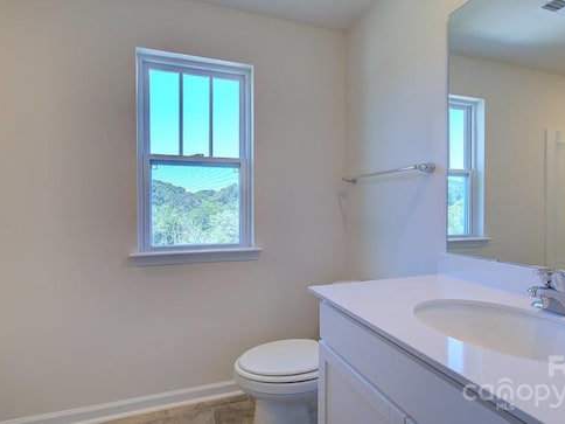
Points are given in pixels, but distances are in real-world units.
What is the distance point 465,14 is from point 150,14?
1528 mm

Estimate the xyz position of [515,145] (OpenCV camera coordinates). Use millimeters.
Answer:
(815, -232, 1112)

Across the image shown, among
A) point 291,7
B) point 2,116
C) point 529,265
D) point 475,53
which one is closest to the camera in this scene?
point 529,265

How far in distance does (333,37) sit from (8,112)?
1.82 metres

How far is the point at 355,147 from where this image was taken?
2.03 meters

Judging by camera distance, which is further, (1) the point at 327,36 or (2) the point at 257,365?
(1) the point at 327,36

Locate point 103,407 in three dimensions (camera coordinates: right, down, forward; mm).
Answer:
(-914, 999, 1717)

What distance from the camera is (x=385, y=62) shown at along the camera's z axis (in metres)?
1.73

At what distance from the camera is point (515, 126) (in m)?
1.11

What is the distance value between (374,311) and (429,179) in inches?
30.7

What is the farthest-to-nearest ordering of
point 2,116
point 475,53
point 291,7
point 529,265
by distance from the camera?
point 291,7
point 2,116
point 475,53
point 529,265

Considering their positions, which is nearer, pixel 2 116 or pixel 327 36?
pixel 2 116

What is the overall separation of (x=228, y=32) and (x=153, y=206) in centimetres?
108

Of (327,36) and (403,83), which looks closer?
(403,83)

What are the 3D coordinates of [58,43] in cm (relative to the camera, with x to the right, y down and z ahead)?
(-109, -82, 164)

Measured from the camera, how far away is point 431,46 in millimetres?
1412

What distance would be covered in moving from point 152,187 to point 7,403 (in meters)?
1.22

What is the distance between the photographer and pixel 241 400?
6.16ft

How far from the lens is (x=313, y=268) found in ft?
6.88

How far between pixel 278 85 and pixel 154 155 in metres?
0.83

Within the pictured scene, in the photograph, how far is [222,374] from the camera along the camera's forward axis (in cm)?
192

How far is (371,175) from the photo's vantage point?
1829 mm

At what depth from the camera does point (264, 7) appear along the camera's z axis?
188 centimetres
